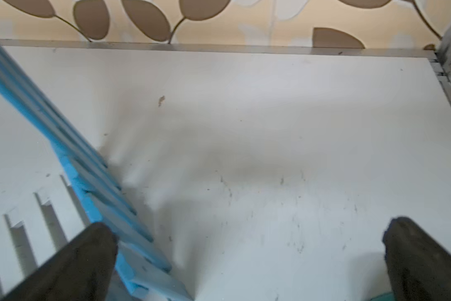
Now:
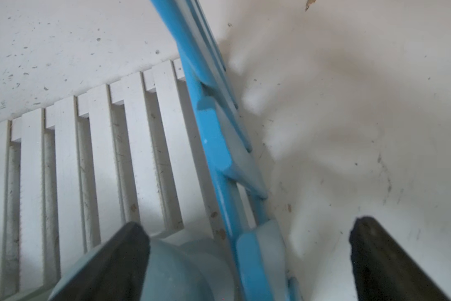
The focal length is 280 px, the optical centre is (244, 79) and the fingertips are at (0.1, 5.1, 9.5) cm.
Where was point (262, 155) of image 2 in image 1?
[145, 213]
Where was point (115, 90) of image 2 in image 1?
[12, 216]
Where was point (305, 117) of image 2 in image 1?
[171, 174]
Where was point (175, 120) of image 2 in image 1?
[71, 217]
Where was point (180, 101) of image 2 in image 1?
[72, 201]
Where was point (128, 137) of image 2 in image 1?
[31, 249]
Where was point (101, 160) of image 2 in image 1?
[9, 280]
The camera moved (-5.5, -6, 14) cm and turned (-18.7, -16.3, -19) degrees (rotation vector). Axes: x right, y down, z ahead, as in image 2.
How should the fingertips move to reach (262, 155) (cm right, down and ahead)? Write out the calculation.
Match in image 1: (145, 213)
Lens distortion: small, but non-square pixels can throw off triangulation
Depth ≈ 24.2 cm
Right of the camera ≈ 1.6 cm
Down from the camera ≈ 6.2 cm
From the fingertips = (right, down, depth) - fingertips = (1.6, 6.2, 24.2) - (0.1, 5.1, 9.5) = (1.5, 1.1, 14.7) cm
If I closed now, would that point be between the fingertips? no
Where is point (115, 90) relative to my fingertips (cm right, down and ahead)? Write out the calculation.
Match in image 1: (12, 216)
Lens distortion: small, but non-square pixels can throw off triangulation
Depth ≈ 27.5 cm
Right of the camera ≈ -12.8 cm
Down from the camera ≈ 1.0 cm
From the fingertips = (right, down, depth) - fingertips = (-12.8, 1.0, 27.5) - (0.1, 5.1, 9.5) = (-12.9, -4.1, 18.0) cm
If I closed now, would that point be between the fingertips? no
